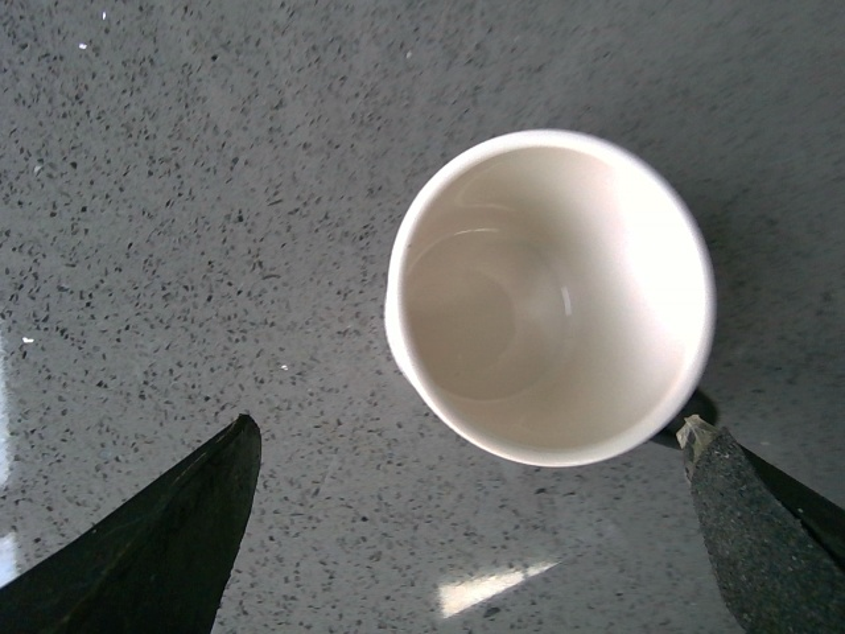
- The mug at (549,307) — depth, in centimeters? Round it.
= 23
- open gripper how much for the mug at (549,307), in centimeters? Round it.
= 9
